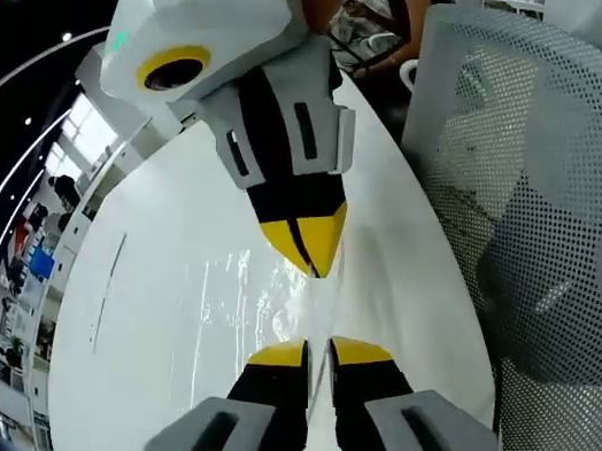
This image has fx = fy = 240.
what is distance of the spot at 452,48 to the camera Its depth is about 5.6 inches.
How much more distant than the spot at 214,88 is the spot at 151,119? It's 122.2 inches deeper.
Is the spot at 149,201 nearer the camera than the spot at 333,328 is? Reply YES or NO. NO
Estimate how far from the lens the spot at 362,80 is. It's about 30.0 inches away.
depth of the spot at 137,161 The camera is 109.4 inches from the spot at 137,161.
